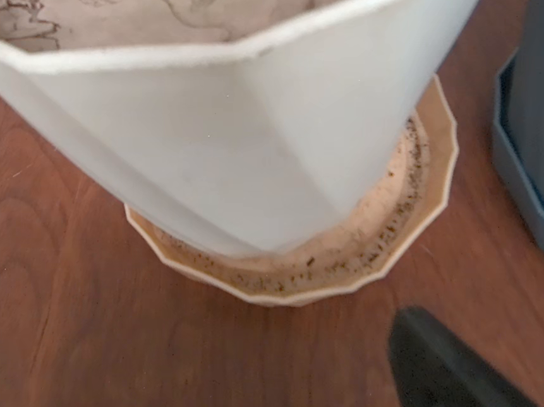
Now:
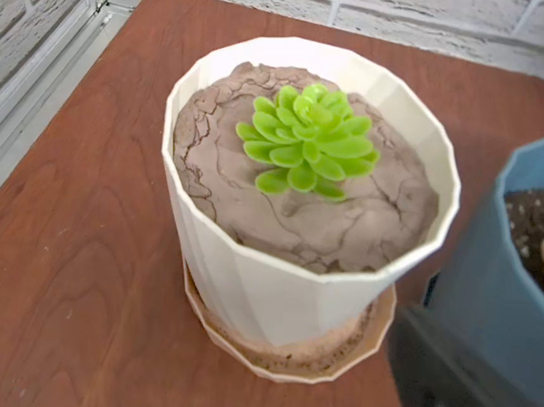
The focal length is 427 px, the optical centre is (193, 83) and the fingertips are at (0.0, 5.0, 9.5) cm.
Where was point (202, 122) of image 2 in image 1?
out of view
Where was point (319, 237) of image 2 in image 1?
[263, 14]
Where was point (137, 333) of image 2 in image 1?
[79, 304]
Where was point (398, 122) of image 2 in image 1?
out of view
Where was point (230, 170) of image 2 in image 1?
out of view
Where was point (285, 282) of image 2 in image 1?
[172, 91]
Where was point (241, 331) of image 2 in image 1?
[213, 248]
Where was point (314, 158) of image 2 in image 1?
out of view
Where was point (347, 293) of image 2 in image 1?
[330, 74]
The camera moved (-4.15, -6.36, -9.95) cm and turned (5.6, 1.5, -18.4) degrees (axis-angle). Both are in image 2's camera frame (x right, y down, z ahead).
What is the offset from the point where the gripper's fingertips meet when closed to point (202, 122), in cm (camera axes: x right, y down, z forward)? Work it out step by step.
In image 1: out of view, so can't triangulate
Depth ≈ 23.2 cm
Right of the camera = (x − centre x) × depth / focal length = (202 − 193) × 23.2 / 427 = 0.5 cm
Down from the camera = (y − centre y) × depth / focal length = (122 − 83) × 23.2 / 427 = 2.1 cm
From the fingertips = (right, down, depth) − fingertips = (0.5, 2.1, 23.2) − (0.0, 5.0, 9.5) = (0.5, -2.9, 13.7) cm
Between the fingers? no
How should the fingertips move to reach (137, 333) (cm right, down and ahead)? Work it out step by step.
In image 1: (79, 304)
Lens distortion: small
Corrected for the turn = (79, 304) rotated by (-5.6, -1.5, 18.4) degrees = (-14, 308)
Disparity in x = -14 − 137 = -151 px
Pixels from centre = -14 − 193 = -207 px
Depth = (focal length × move right − pixels from centre × move ahead) / disparity = (427 × (-4.15) − (-207) × (-9.95)) / (-151) = (-1772.05 − 2059.65) / (-151) = -3831.7 / (-151) = 25.4 cm
Right of the camera ≈ -3.3 cm
Down from the camera ≈ 14.0 cm
From the fingertips = (right, down, depth) − fingertips = (-3.3, 14.0, 25.4) − (0.0, 5.0, 9.5) = (-3.3, 9.0, 15.9) cm
Between the fingers? no
